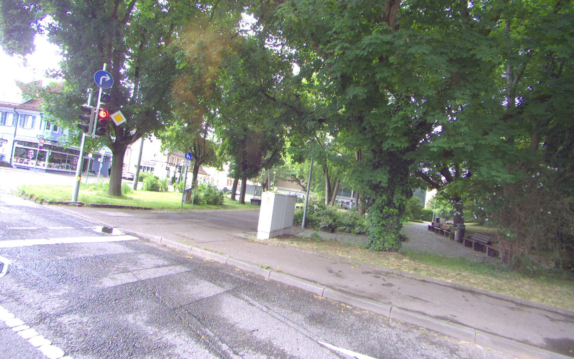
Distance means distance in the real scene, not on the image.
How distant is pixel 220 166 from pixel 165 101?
22258 mm

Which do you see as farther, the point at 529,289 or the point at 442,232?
the point at 442,232

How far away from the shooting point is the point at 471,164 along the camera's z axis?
6463mm

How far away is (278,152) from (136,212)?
59.4 ft

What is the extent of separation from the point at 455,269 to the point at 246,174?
834 inches

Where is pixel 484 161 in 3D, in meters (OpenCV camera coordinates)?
(4.13, -0.53, 6.22)

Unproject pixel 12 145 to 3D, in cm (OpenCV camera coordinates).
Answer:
(-3453, -506, 3695)

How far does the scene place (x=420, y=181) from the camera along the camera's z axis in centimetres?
3179

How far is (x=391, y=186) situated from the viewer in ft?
27.7

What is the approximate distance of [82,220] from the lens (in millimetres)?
8099

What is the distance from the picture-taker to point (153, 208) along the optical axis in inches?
542

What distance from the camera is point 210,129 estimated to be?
3008 cm

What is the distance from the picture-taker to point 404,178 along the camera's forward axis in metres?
8.43

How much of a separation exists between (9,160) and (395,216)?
4750 centimetres

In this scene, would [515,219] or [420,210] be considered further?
[420,210]

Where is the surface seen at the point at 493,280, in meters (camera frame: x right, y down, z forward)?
(4.65, 2.01, 6.67)

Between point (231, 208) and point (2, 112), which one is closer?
point (231, 208)

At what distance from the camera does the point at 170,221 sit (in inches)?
406

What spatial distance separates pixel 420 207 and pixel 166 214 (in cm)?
3883

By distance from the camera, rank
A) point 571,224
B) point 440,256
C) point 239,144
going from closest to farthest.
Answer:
point 571,224
point 440,256
point 239,144

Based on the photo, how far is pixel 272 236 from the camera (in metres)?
8.57

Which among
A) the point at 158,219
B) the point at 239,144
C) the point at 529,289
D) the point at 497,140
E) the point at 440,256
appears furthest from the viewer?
the point at 239,144

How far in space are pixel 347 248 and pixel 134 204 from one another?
1008 cm
